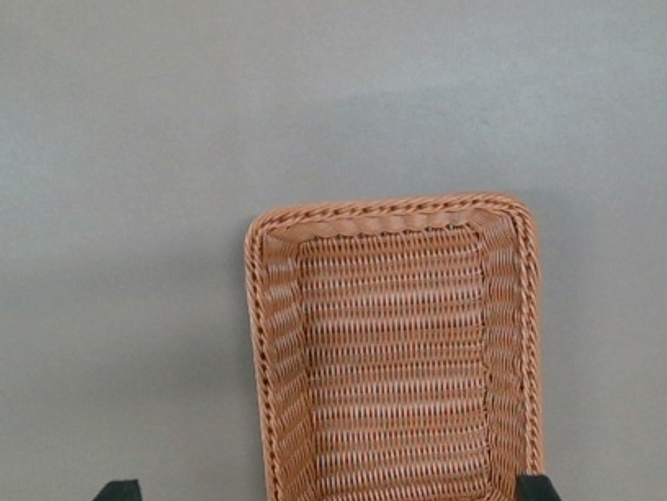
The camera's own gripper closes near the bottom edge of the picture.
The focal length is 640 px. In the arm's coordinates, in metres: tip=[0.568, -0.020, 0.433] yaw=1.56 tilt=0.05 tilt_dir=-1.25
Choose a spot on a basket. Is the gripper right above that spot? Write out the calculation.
Basket: pixel (262, 387)
Spot straight below the gripper: (376, 261)
Error right in the picture ≈ -0.099 m
Error up in the picture ≈ -0.102 m
Picture right, in the arm's axes = (cos(yaw), sin(yaw)) = (cos(1.56), sin(1.56)) = (0.011, 1.000)
Picture up, in the arm's axes = (-sin(yaw), cos(yaw)) = (-1.000, 0.011)
Move = error right × picture right + error up × picture up = -0.099 × (0.011, 1.000) + (-0.102) × (-1.000, 0.011) = (0.101, -0.100) m
New position = tip + move = (0.568, -0.020) + (0.101, -0.100) = (0.669, -0.120) m
Length of the move = √(0.101² + (-0.100)²) = 0.142 m
Lined up (within 0.02 m)? 0.142 ≥ 0.02, so no
